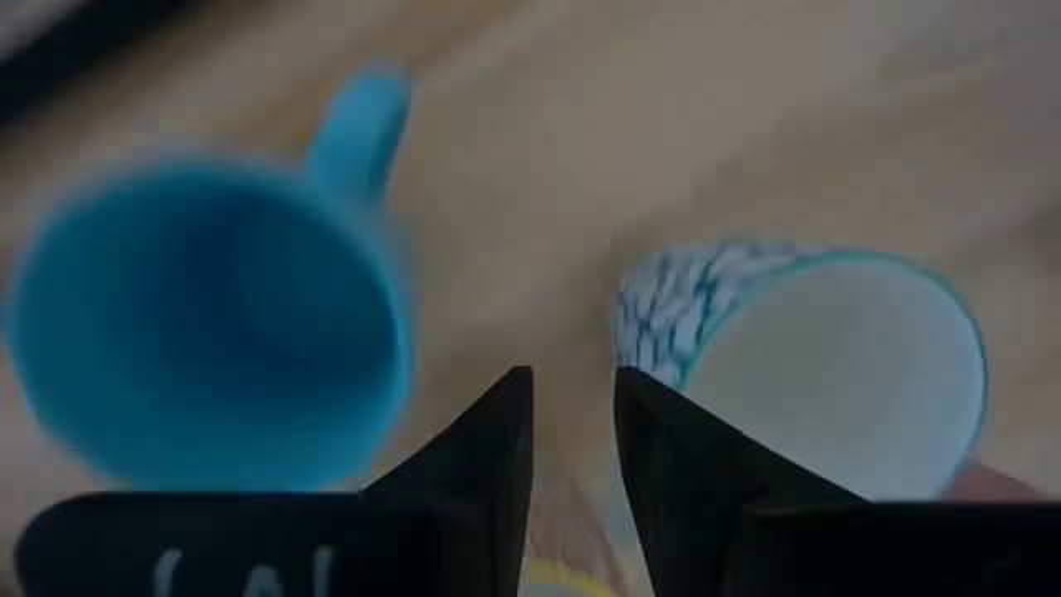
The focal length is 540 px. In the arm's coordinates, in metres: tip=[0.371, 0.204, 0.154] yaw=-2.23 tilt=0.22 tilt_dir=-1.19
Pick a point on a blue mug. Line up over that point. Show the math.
Blue mug: at (211, 337)
Spot straight below the gripper: (531, 309)
Error right in the picture: about -0.103 m
Error up in the picture: about 0.000 m
Picture right, in the arm's axes = (cos(yaw), sin(yaw)) = (cos(-2.23), sin(-2.23)) = (-0.612, -0.790)
Picture up, in the arm's axes = (-sin(yaw), cos(yaw)) = (0.790, -0.612)
Move = error right * picture right + error up * picture up = -0.103 * (-0.612, -0.790) + 0.000 * (0.790, -0.612) = (0.063, 0.081) m
Goal = tip + move = (0.371, 0.204) + (0.063, 0.081) = (0.434, 0.285) m
Length of the move = sqrt(0.063^2 + 0.081^2) = 0.103 m
Lined up before the move (within 0.02 m)? 0.103 >= 0.02, so no
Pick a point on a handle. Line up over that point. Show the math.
Handle: at (362, 125)
Spot straight below the gripper: (531, 309)
Error right in the picture: about -0.045 m
Error up in the picture: about 0.055 m
Picture right, in the arm's axes = (cos(yaw), sin(yaw)) = (cos(-2.23), sin(-2.23)) = (-0.612, -0.790)
Picture up, in the arm's axes = (-sin(yaw), cos(yaw)) = (0.790, -0.612)
Move = error right * picture right + error up * picture up = -0.045 * (-0.612, -0.790) + 0.055 * (0.790, -0.612) = (0.071, 0.002) m
Goal = tip + move = (0.371, 0.204) + (0.071, 0.002) = (0.442, 0.206) m
Length of the move = sqrt(0.071^2 + 0.002^2) = 0.071 m
Lined up before the move (within 0.02 m)? 0.071 >= 0.02, so no
